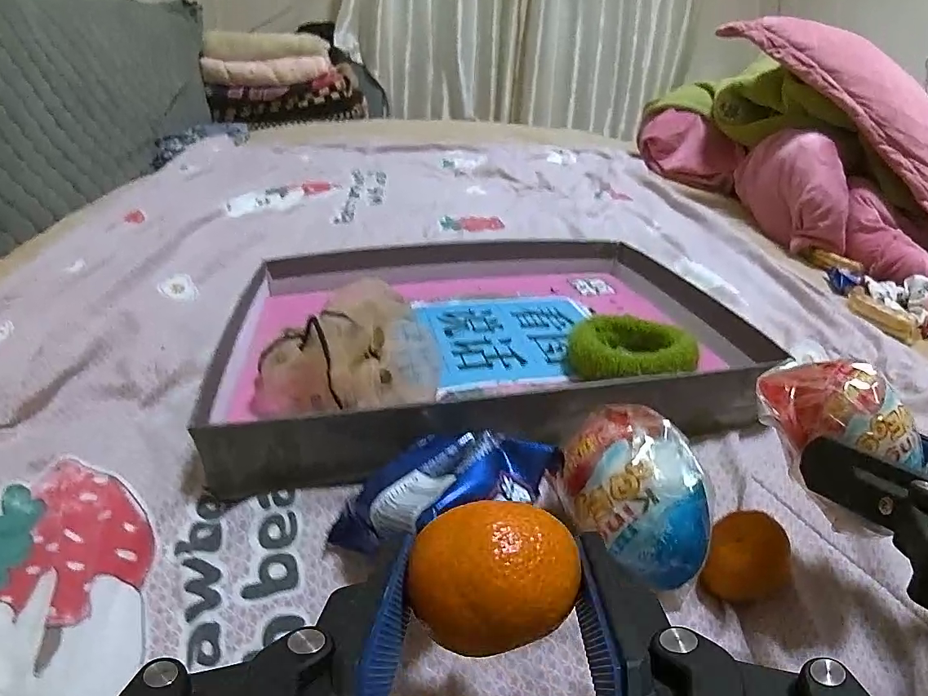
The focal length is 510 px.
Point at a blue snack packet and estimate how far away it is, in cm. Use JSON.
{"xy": [440, 475], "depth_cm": 16.1}
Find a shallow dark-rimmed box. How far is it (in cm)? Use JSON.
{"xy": [335, 445], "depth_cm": 19.2}
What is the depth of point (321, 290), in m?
0.365
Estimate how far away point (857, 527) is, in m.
0.139
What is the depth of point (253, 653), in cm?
13.7
